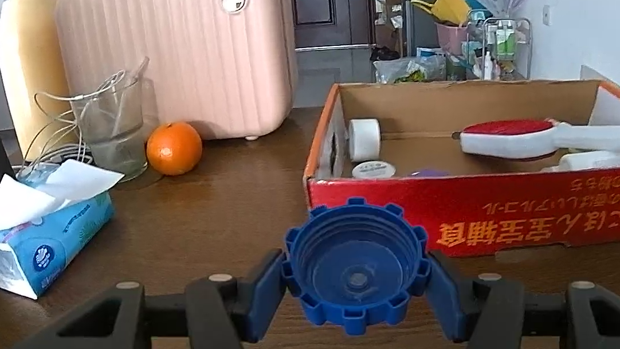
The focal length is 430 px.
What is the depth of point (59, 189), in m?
0.32
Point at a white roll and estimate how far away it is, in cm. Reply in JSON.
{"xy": [364, 135], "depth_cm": 42.7}
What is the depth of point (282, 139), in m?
0.52
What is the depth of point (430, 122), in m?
0.49
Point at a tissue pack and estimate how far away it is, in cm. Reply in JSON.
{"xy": [23, 259], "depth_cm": 24.8}
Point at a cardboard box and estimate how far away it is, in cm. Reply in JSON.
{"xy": [494, 205], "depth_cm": 27.9}
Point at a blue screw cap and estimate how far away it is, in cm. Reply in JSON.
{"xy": [354, 267], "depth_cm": 14.4}
